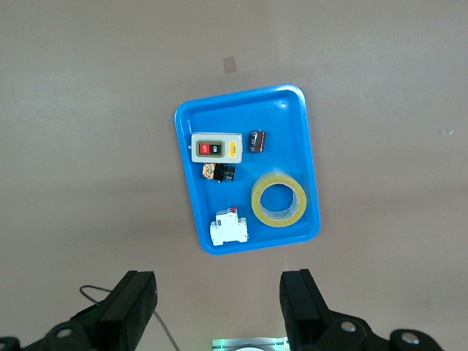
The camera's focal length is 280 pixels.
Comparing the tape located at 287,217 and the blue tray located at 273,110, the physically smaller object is the tape.
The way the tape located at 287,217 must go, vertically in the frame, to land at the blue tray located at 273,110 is up.
